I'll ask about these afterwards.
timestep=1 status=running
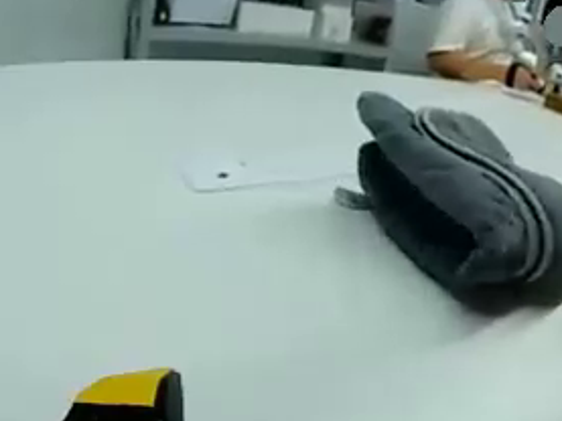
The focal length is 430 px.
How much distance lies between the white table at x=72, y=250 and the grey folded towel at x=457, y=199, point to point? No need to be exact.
25 cm
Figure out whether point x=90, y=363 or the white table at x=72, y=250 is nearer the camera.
point x=90, y=363
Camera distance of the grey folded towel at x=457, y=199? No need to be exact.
24 cm
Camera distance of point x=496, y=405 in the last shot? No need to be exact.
17 cm
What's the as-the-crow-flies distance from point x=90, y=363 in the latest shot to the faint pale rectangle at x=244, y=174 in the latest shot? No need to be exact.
24 cm
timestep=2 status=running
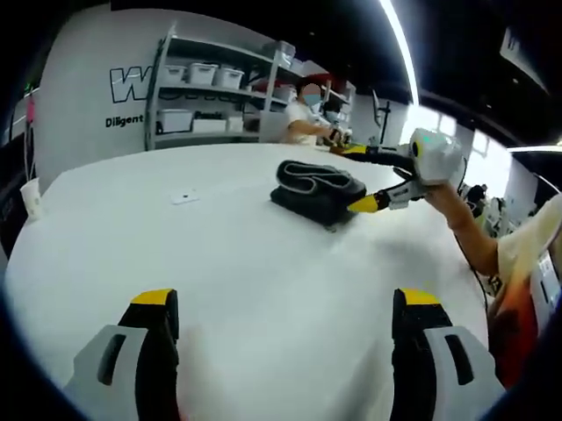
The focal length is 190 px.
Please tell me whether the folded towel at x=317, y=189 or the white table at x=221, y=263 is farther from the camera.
the folded towel
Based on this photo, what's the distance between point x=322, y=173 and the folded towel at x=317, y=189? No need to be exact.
3 cm
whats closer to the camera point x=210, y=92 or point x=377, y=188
point x=377, y=188
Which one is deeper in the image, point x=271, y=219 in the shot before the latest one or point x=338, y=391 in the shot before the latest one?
point x=271, y=219 in the shot before the latest one
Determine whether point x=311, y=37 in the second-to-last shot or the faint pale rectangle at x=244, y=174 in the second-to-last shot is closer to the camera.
the faint pale rectangle at x=244, y=174 in the second-to-last shot
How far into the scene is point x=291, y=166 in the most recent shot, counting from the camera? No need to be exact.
34 cm
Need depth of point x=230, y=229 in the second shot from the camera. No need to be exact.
26 cm
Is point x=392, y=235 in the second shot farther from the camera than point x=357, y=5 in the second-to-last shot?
no
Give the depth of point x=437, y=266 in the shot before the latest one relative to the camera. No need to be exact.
27 cm
